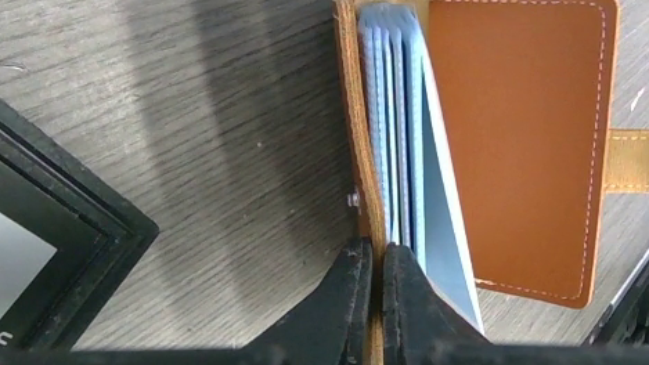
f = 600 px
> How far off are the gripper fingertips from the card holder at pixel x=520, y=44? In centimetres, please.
7.3 cm
